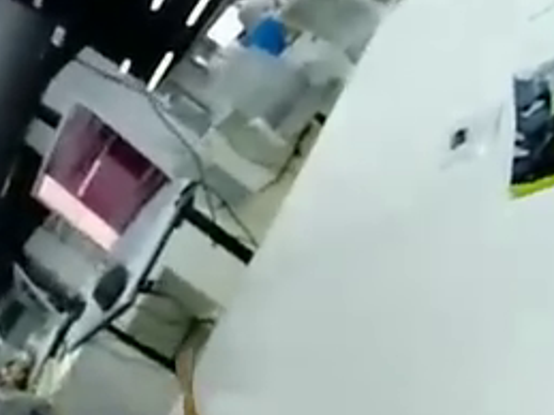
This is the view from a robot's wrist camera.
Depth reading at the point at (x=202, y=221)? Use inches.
36.0 in
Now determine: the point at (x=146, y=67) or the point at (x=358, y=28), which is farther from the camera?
the point at (x=146, y=67)
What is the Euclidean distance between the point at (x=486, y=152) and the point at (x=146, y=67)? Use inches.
209.2 in
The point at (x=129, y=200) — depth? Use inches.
31.3 in
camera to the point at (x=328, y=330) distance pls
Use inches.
14.4 in
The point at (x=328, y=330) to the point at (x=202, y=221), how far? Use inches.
23.1 in
